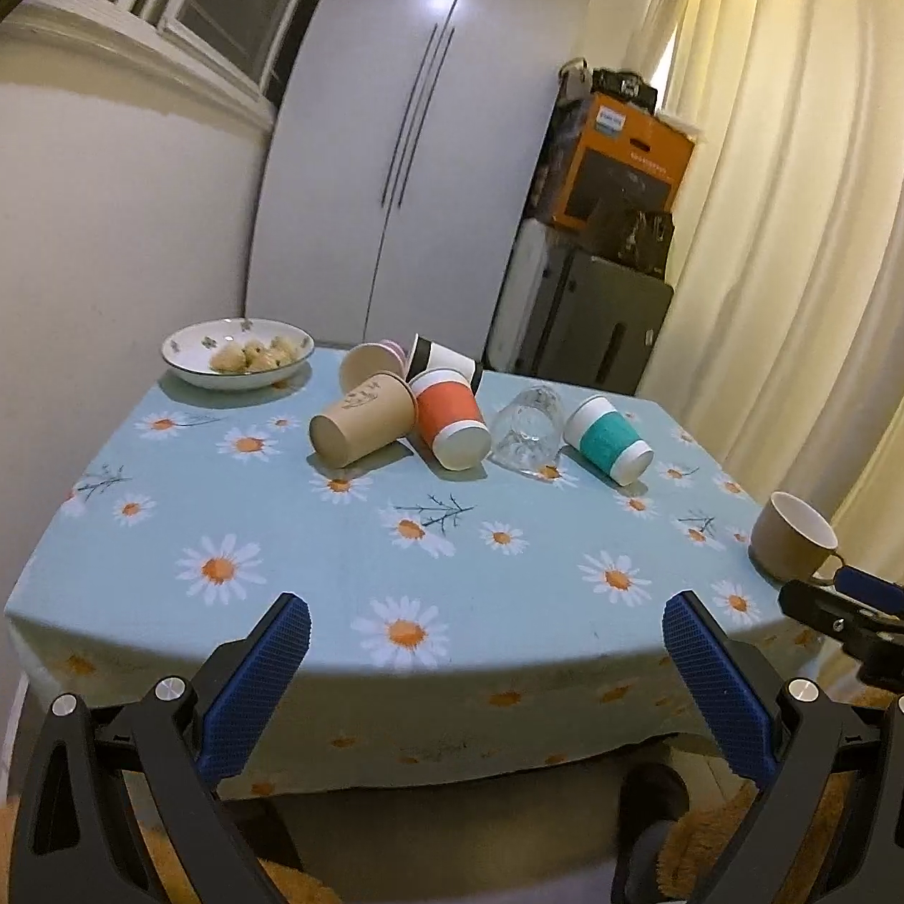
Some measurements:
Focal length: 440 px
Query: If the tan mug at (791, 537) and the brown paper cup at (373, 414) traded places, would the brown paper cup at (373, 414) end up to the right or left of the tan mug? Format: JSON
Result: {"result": "right"}
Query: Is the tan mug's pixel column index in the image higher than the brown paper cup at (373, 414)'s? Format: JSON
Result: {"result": "yes"}
